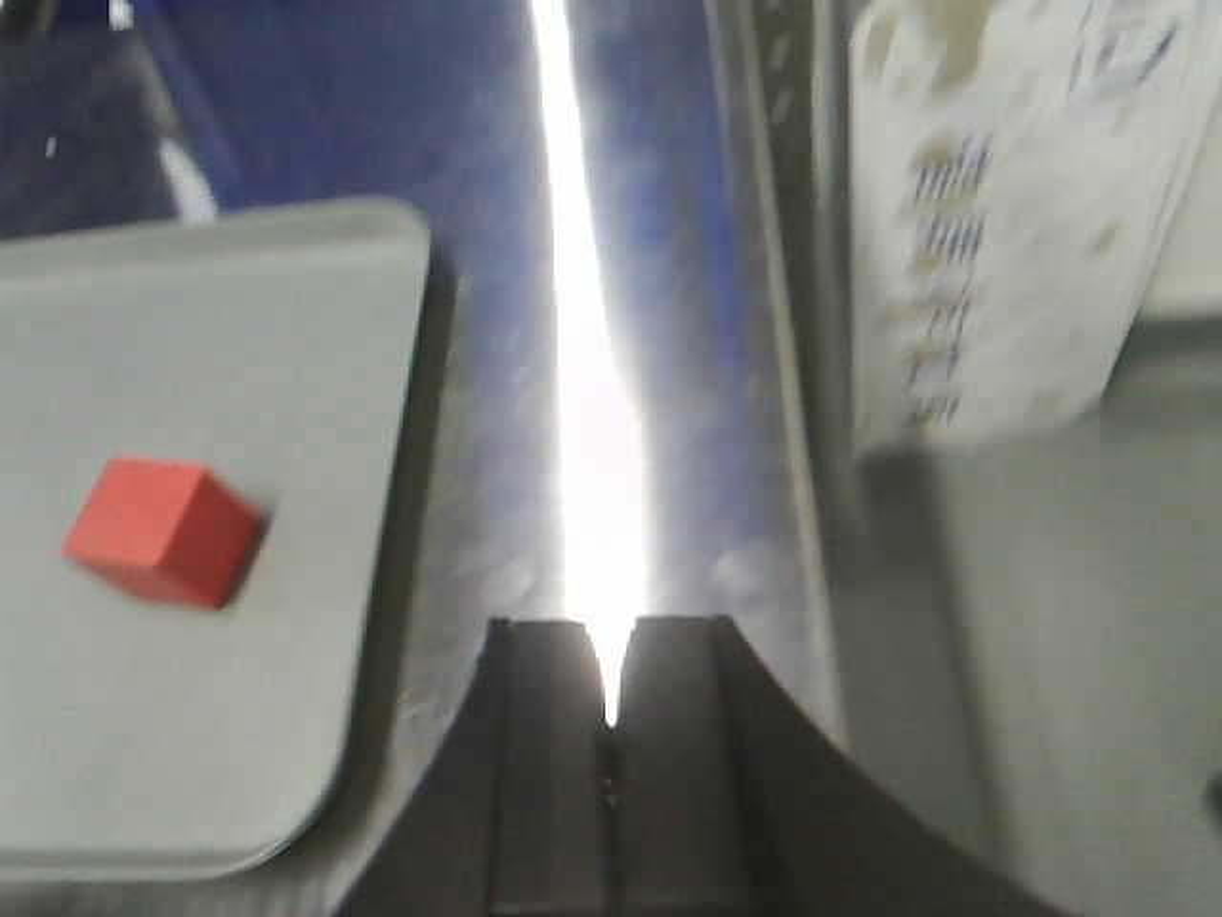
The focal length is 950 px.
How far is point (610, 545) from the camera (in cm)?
30.5
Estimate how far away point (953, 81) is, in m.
0.798
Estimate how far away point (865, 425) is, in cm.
114.2
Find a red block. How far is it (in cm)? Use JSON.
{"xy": [163, 530], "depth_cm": 28.3}
